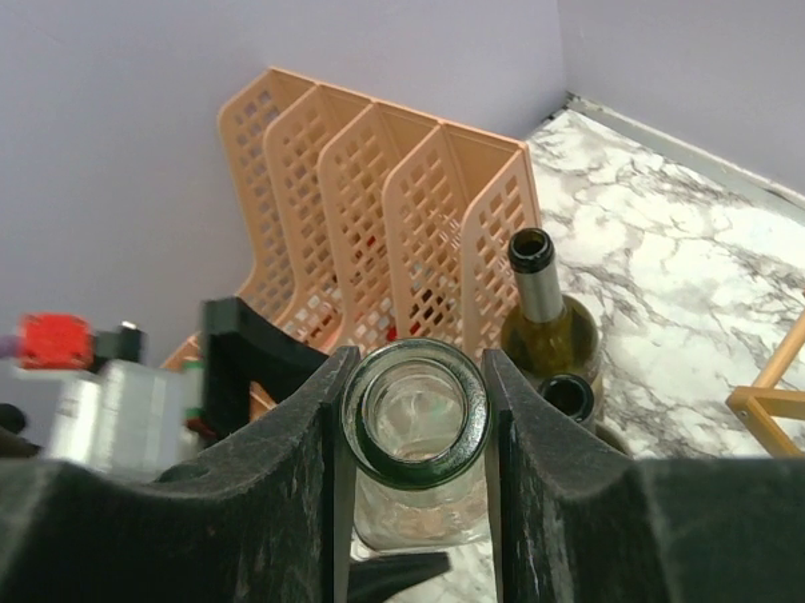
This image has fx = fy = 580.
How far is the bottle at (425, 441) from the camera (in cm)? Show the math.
Physical span ≈ 2.6 cm
Endpoints: (350, 448), (486, 437)
Apparent span = √((486 - 350)² + (448 - 437)²) = 136 px
Distance from the camera = focal length × physical span / apparent span = 580 × 2.6 / 136 = 11.1 cm
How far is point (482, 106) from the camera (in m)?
0.83
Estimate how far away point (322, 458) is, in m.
0.10
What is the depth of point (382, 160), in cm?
55.0
